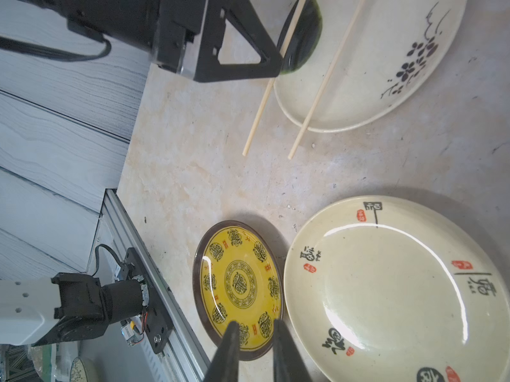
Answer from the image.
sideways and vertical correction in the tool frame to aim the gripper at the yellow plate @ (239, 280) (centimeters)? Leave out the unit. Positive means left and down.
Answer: +2.4, +11.4
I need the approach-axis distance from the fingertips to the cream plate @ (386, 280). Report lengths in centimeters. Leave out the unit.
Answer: 6.7
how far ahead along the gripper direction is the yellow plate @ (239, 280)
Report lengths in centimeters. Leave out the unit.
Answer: 13.8
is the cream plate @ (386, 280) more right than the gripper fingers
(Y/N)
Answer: Y
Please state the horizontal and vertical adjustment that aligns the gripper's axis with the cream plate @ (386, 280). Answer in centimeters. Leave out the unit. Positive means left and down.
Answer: -10.3, +4.2
